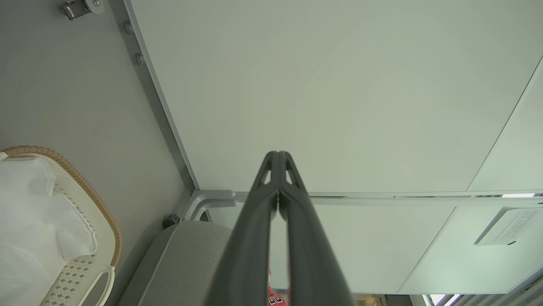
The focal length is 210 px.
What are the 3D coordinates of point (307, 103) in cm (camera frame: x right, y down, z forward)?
(11.3, -13.4, 65.2)

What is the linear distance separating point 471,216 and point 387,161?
55.9 cm

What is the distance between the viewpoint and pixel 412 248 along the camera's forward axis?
103.6 centimetres

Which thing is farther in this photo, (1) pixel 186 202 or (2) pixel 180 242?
(1) pixel 186 202

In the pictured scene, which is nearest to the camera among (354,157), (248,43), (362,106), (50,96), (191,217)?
(50,96)

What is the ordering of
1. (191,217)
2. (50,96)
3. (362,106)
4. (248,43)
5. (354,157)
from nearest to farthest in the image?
1. (50,96)
2. (248,43)
3. (362,106)
4. (354,157)
5. (191,217)

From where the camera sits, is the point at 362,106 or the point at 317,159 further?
the point at 317,159

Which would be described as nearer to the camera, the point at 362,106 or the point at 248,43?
the point at 248,43

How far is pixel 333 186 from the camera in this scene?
33.13 inches

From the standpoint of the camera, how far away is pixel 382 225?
95.5cm

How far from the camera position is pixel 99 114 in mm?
524

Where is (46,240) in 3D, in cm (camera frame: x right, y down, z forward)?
(-42.4, 17.8, 35.7)

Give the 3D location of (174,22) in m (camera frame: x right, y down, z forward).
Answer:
(-0.264, -0.335, 0.550)

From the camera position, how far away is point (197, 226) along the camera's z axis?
0.721m

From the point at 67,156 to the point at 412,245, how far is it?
139.8 cm

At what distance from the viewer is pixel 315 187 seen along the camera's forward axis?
0.852 metres

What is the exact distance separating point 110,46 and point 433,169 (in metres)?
1.136

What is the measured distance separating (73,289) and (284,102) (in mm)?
657

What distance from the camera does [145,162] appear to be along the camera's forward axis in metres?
0.688

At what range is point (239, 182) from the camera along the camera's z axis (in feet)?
2.850

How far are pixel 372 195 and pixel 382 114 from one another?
0.377 m

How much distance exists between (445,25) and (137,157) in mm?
949

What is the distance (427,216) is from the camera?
0.903m
